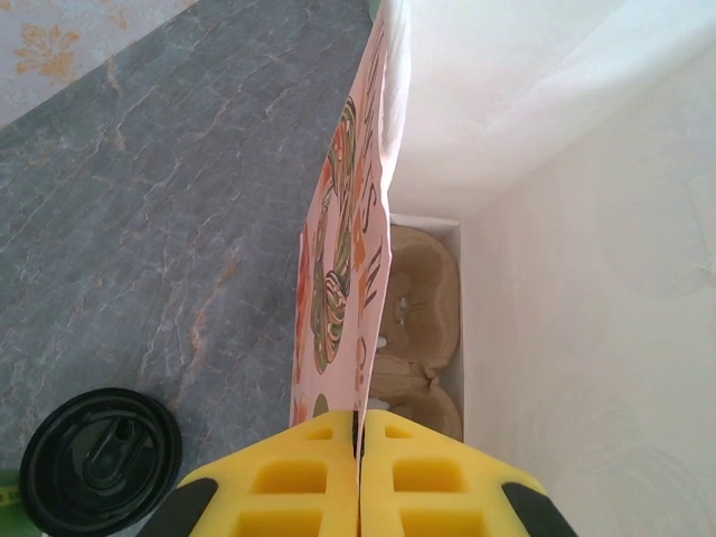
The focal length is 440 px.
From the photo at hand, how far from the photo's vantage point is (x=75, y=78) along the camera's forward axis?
0.419 m

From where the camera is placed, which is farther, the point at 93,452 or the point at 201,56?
the point at 201,56

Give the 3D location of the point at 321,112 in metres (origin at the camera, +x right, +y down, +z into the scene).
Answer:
(-0.029, -0.148, 0.415)

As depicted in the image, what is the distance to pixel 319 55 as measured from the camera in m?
0.435

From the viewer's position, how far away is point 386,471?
2.64 inches

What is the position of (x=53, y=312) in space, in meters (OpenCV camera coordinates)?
(-0.242, 0.035, 0.353)

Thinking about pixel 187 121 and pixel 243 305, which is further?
pixel 187 121

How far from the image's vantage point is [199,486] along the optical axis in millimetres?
63

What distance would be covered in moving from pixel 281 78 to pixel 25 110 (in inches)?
9.44

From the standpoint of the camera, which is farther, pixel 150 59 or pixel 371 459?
pixel 150 59

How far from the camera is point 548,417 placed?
0.190 meters

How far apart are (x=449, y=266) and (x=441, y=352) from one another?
0.055 meters

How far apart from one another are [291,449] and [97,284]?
35.1 centimetres

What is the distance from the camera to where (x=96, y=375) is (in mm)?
339

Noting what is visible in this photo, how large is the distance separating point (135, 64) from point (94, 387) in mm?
306

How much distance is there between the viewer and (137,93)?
1.368 ft

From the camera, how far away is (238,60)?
431mm
